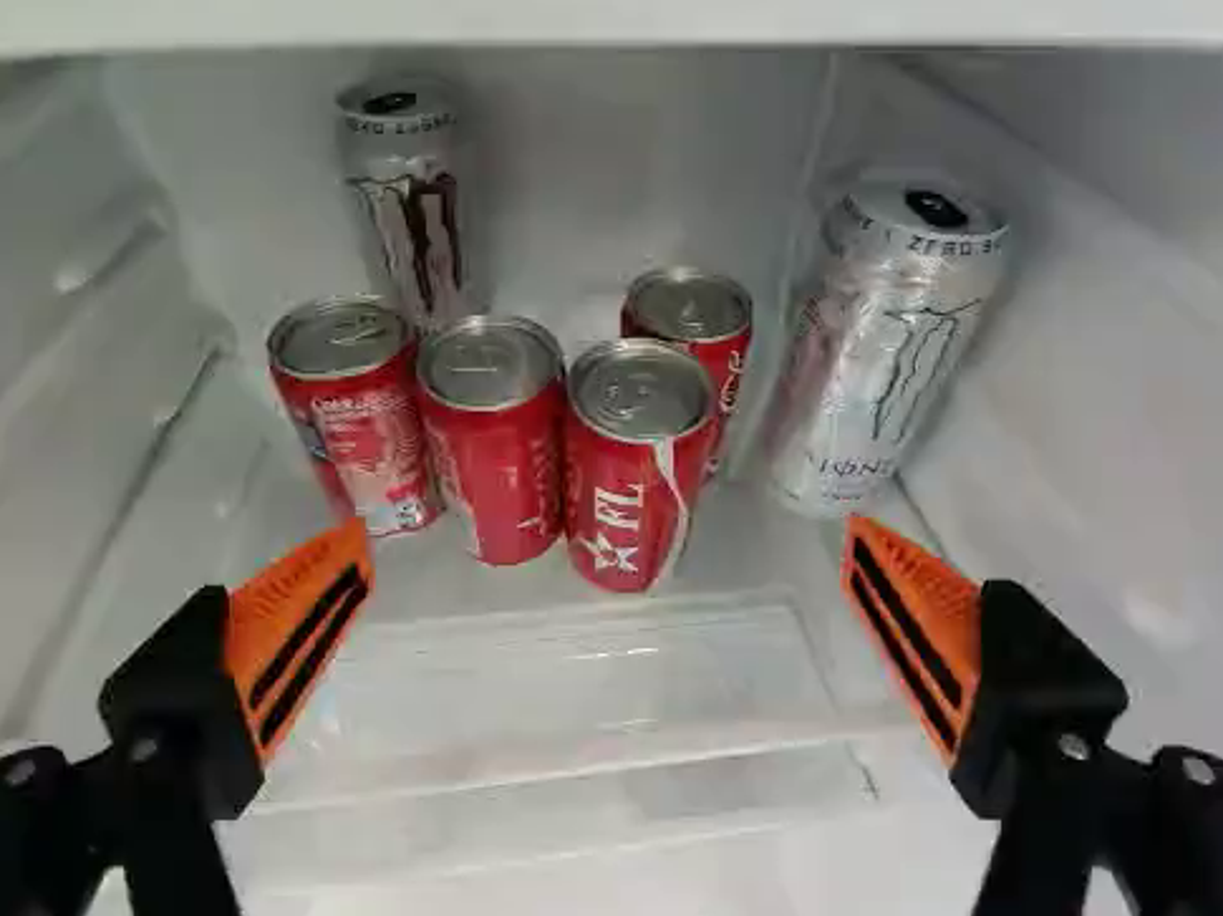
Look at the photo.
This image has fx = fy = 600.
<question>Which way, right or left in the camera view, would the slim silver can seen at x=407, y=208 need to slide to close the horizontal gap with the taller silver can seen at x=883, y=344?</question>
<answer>right</answer>
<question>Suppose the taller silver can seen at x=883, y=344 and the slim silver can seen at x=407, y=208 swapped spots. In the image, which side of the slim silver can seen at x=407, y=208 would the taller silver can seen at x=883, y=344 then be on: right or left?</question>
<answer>left</answer>
